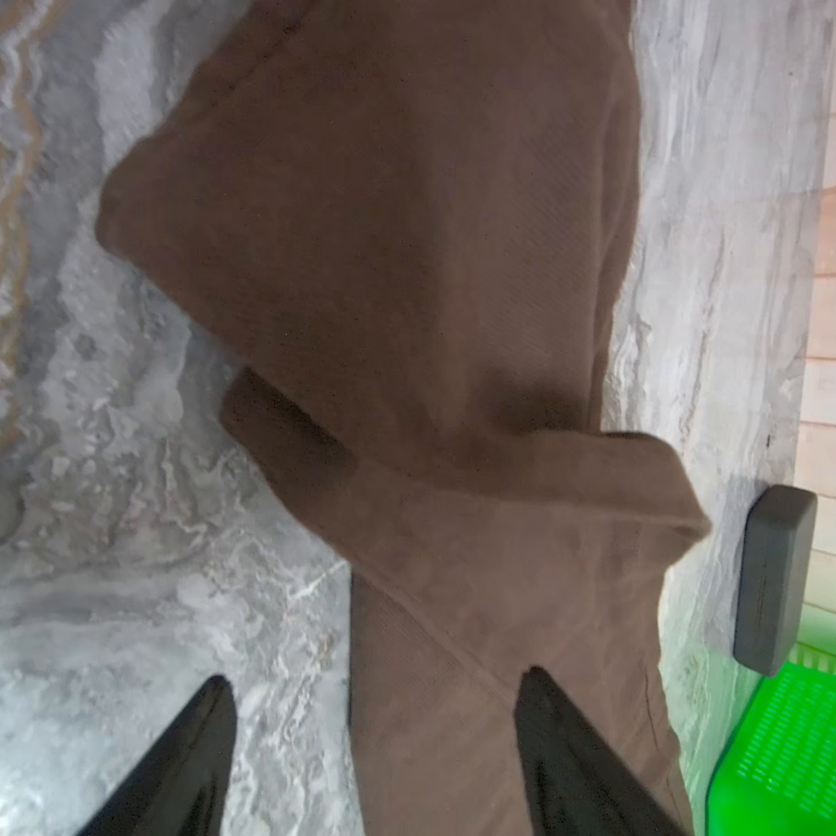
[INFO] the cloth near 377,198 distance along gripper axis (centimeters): 5.7
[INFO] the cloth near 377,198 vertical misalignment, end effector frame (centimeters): 8.4 up
